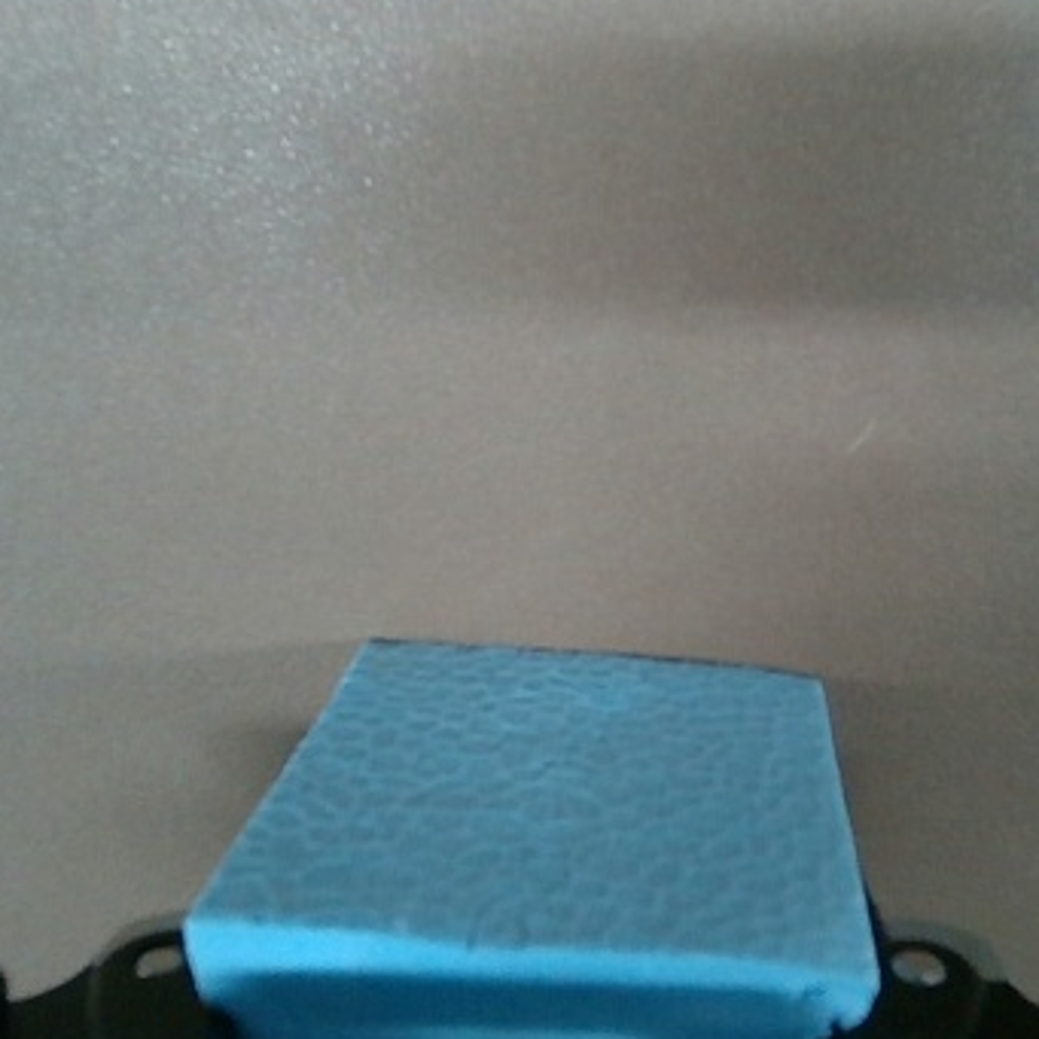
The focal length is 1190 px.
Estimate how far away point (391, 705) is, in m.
0.136
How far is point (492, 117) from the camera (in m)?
0.134
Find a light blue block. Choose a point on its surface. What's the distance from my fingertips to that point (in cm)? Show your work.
Where the fingertips would meet: pixel (572, 901), depth ≈ 16.4 cm
Light blue block: pixel (531, 921), depth ≈ 10.5 cm
Ahead = object depth - fingertip depth = 10.5 - 16.4 = -5.9 cm
Right of the fingertips ≈ 0.0 cm
Down from the fingertips ≈ -2.1 cm
Total distance = sqrt(ahead^2 + right^2 + down^2) = sqrt((-5.9)^2 + 0.0^2 + (-2.1)^2) = 6.3 cm
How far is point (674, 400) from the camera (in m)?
0.141
